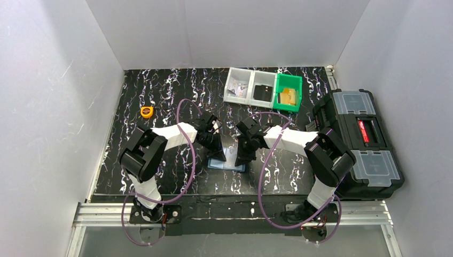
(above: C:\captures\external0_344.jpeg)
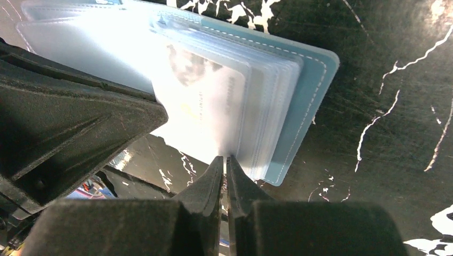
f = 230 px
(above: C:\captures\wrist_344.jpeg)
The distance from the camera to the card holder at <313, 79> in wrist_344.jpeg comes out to 100 millimeters.
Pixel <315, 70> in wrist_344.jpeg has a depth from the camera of 97 millimeters.
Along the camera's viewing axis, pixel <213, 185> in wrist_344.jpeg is 92 millimeters out.
